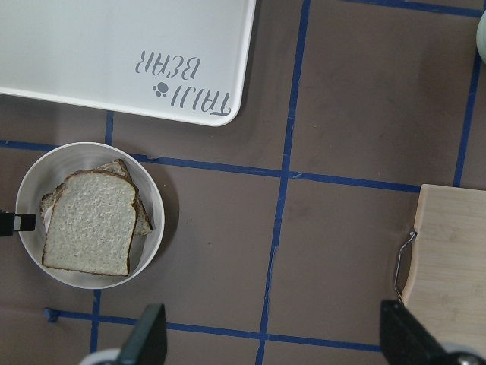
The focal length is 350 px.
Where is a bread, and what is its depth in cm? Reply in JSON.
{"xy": [93, 218], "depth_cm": 45.4}
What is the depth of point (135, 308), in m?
0.512
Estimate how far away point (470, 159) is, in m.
0.479
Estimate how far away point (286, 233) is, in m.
0.495
